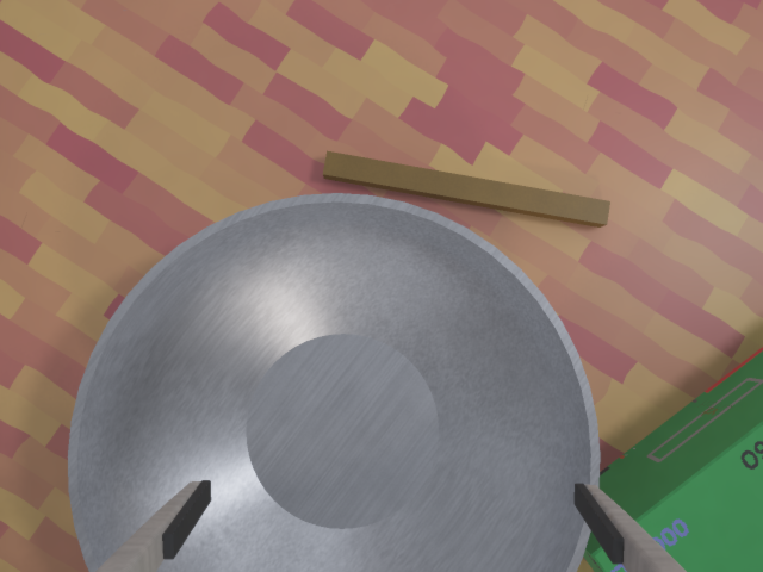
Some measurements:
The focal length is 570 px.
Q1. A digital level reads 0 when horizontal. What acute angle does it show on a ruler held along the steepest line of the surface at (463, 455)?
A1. 32°.

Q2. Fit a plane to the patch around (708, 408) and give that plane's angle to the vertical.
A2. 0°.

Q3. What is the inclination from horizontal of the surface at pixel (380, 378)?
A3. 0°.

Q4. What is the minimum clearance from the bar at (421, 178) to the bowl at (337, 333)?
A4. 36 mm.

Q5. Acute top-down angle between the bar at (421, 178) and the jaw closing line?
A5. 10°.

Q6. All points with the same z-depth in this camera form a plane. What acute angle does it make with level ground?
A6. 4°.

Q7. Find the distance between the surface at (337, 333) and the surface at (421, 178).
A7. 79 mm.

